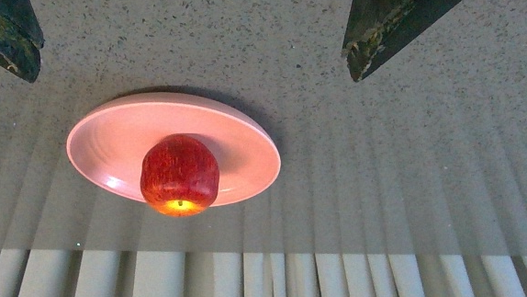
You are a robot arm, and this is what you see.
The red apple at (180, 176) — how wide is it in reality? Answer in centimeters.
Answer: About 6.7 centimetres
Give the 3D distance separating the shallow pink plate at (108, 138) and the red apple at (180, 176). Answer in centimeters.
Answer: About 9.1 centimetres
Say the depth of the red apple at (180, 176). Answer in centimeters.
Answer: About 30.3 centimetres
